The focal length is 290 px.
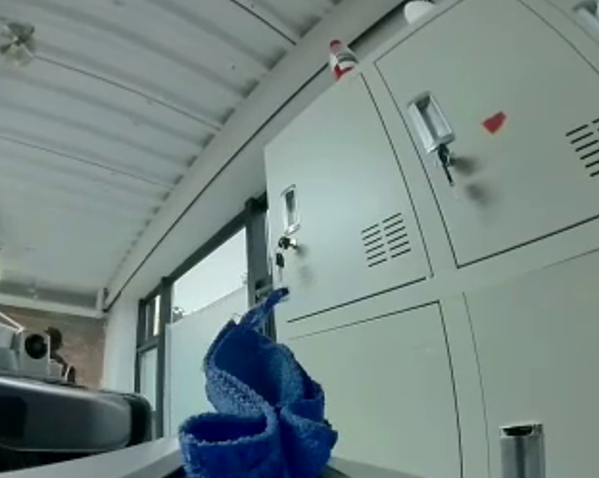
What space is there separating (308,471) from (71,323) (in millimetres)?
4707

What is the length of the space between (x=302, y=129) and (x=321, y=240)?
27.5 centimetres

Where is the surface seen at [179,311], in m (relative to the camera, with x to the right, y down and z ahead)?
(-1.229, 0.724, 2.738)

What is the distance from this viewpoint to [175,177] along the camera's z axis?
7.047 feet

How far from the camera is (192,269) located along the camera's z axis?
275.7 centimetres

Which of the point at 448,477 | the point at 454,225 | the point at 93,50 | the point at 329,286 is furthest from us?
the point at 93,50

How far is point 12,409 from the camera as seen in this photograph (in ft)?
0.24

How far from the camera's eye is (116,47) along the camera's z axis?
4.041 ft

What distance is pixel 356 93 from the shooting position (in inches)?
21.22

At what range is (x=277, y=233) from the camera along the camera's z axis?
58.9 cm

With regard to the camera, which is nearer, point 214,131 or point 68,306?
point 214,131

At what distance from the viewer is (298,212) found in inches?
21.93

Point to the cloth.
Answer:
(254, 465)

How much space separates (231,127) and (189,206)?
2.241 feet

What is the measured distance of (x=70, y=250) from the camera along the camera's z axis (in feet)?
8.64

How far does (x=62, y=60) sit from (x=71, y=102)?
0.29m

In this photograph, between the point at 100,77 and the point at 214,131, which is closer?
the point at 100,77

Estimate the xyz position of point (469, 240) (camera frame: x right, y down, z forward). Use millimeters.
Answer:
(198, -3, 322)
